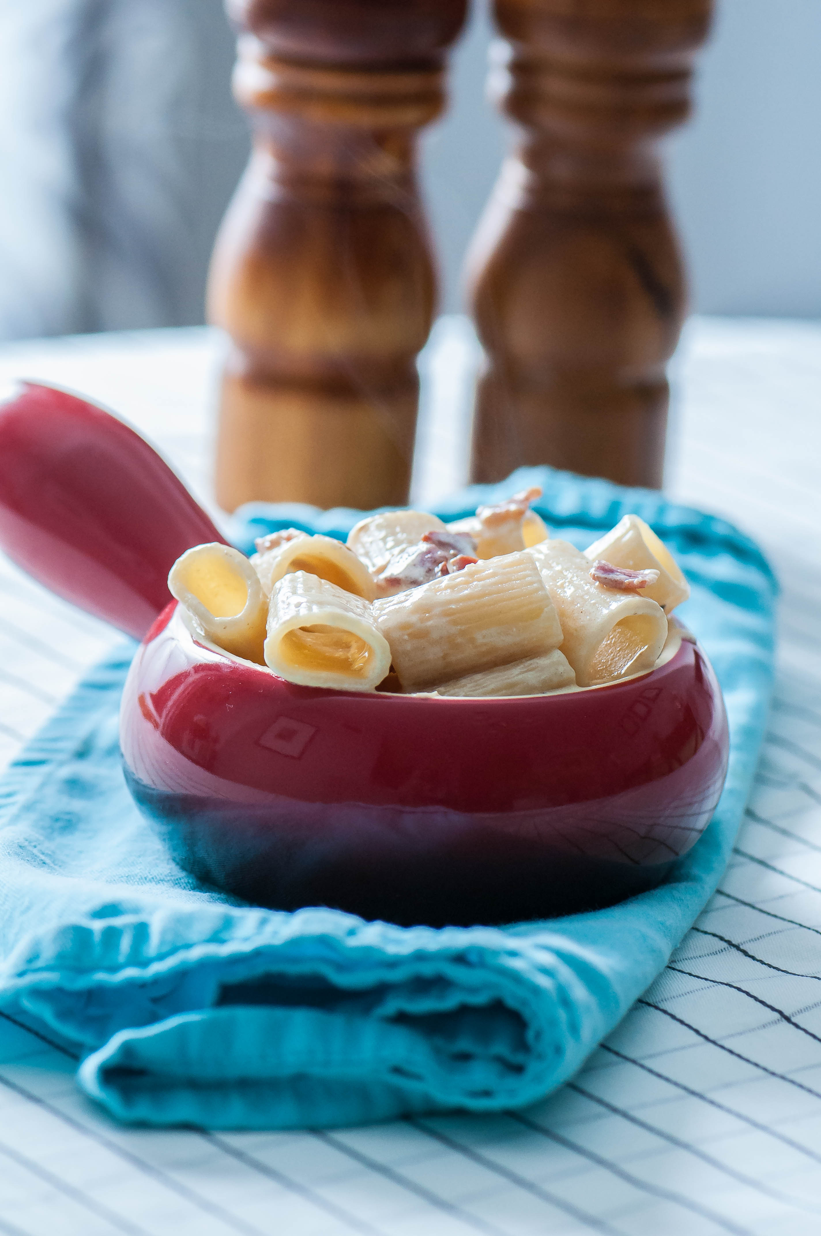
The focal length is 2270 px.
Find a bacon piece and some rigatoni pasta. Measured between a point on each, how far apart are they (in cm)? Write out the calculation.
Bacon piece: at (423, 564), depth ~ 41.8 cm
Rigatoni pasta: at (440, 603), depth ~ 39.5 cm
Difference in the image plane ~ 0.8 cm
Depth difference = 41.8 - 39.5 = 2.3 cm
Straight-line distance = sqrt(difference in the image plane**2 + depth difference**2) = sqrt(0.8**2 + 2.3**2) = 2.4 cm
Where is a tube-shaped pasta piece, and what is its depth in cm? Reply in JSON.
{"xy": [468, 621], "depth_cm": 39.4}
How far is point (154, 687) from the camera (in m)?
0.41
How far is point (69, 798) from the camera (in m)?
0.45
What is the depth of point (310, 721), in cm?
39.0
